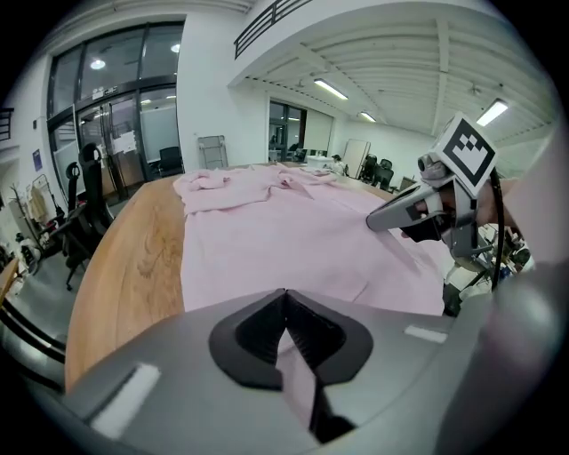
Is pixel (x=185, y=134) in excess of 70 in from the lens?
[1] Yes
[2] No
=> 1
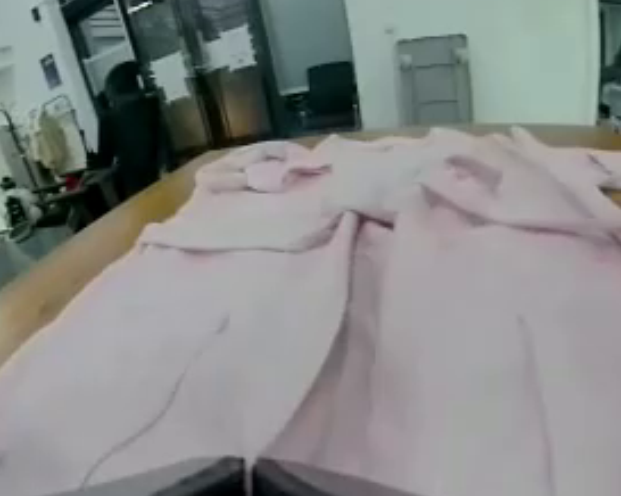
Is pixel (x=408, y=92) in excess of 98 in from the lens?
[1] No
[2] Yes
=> 2
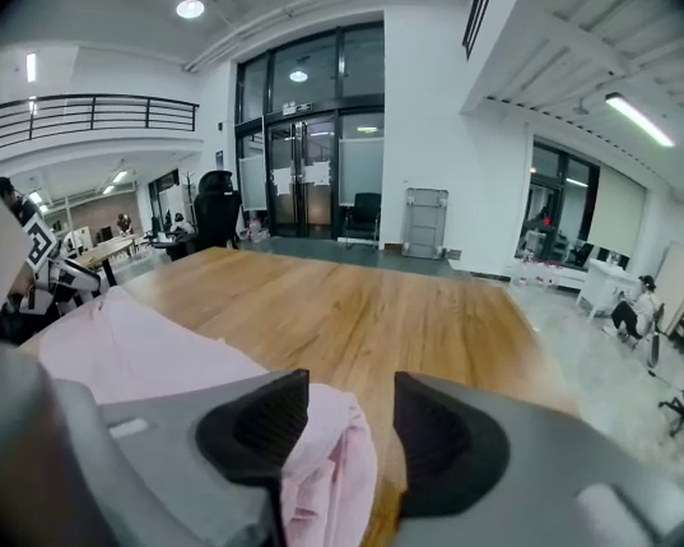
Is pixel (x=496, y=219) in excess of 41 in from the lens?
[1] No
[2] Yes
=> 2
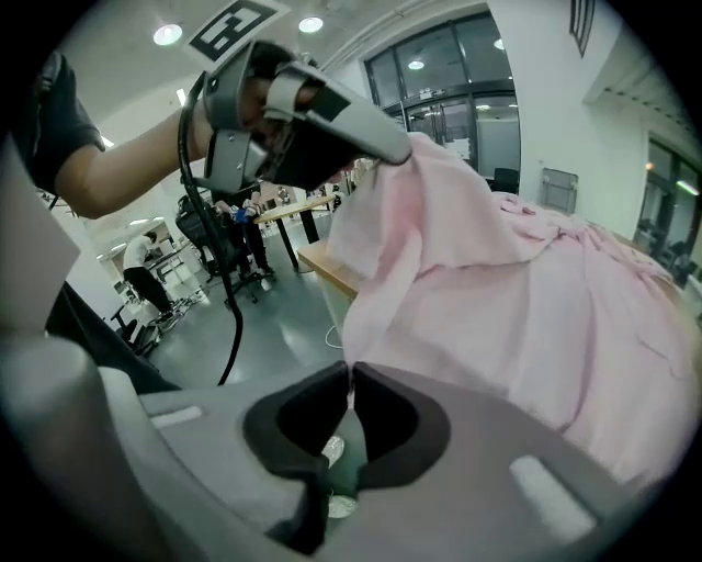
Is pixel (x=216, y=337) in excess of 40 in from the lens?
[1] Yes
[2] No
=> 1
